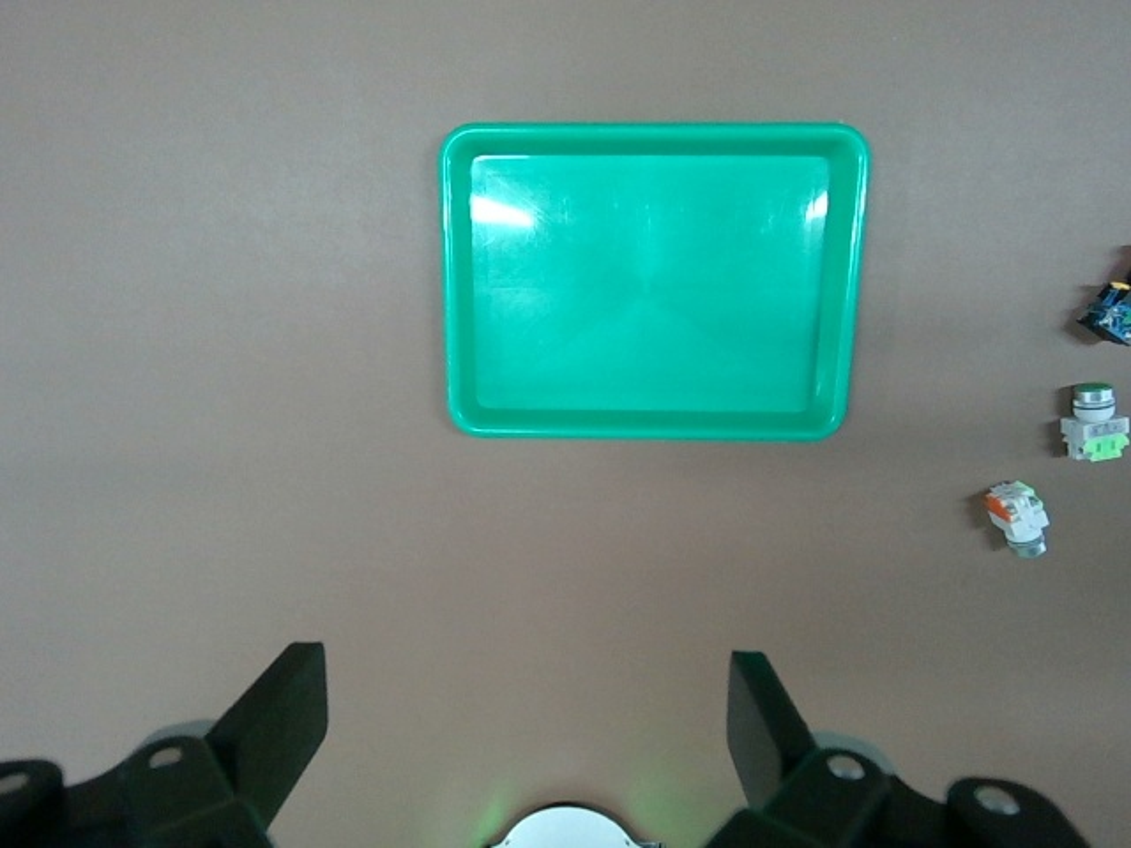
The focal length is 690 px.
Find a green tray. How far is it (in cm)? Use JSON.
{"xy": [649, 278], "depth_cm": 58.0}
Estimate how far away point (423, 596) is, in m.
0.66
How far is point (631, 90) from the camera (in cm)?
54.5
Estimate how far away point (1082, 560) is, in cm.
63.3
